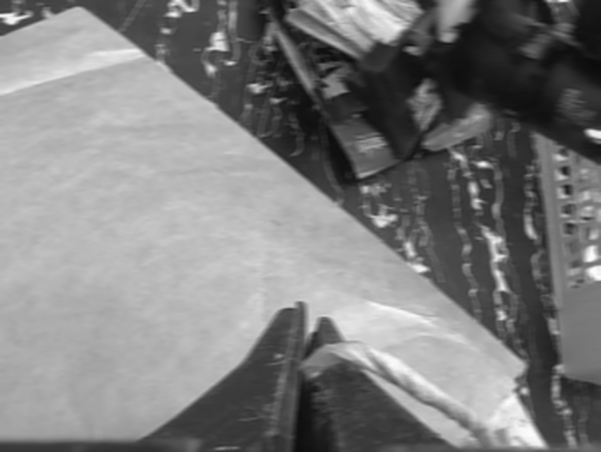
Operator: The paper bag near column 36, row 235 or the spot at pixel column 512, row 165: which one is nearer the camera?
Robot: the paper bag near column 36, row 235
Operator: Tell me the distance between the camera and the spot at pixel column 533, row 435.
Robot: 56.7 cm
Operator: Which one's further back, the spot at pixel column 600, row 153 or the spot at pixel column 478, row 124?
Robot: the spot at pixel column 478, row 124
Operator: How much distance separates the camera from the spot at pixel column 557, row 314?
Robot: 63.5 cm
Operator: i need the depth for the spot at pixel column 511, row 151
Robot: 68.7 cm
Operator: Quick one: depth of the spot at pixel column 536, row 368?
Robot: 59.9 cm
